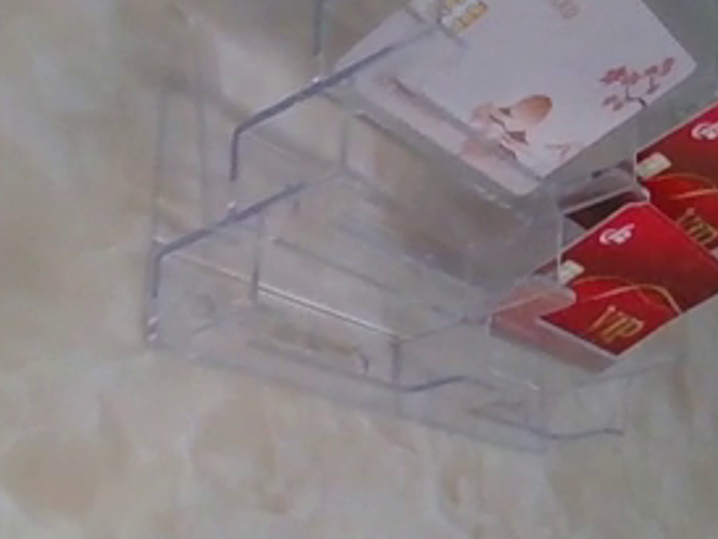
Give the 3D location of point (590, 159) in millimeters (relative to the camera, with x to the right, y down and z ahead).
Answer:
(60, -29, 279)

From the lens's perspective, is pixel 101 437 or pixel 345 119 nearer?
pixel 101 437

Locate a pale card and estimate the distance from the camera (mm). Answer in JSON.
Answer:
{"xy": [535, 56], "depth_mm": 236}

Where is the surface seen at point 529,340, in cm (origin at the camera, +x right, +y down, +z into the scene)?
(5.1, 2.1, 32.0)

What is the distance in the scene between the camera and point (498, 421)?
35.7 centimetres

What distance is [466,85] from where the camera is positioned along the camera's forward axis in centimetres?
23.6

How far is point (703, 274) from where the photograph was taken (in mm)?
333

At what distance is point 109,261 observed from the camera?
0.723ft

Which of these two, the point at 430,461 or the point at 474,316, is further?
the point at 430,461

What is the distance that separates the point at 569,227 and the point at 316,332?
0.077 m

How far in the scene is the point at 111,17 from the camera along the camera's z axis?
0.762ft

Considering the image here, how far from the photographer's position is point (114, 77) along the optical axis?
23.0cm

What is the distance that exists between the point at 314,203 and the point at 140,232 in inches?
2.66

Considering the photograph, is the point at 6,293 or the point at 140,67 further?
the point at 140,67

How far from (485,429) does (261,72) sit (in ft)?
0.474

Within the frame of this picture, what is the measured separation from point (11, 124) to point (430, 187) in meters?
0.166

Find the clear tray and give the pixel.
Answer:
(390, 187)

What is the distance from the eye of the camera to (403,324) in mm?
315

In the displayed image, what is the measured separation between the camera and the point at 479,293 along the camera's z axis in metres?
0.295
